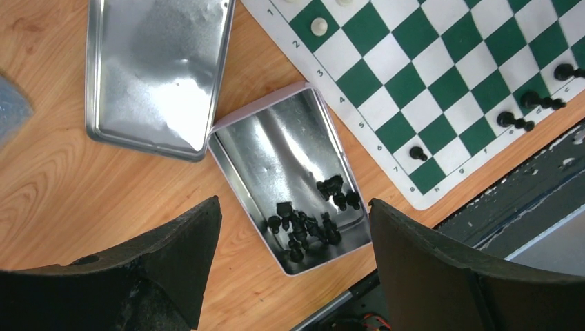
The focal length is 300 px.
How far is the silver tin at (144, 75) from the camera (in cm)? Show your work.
Physical size ≈ 12.5 cm
Endpoints: (86, 72), (220, 81)
Size in the image = √((220 − 86)² + (81 − 72)²) = 134 px
Distance = focal length × physical size ÷ size in the image = 300 × 12.5 ÷ 134 = 28.0 cm
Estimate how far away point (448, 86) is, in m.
0.329
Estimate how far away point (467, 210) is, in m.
0.397
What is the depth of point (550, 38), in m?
0.322
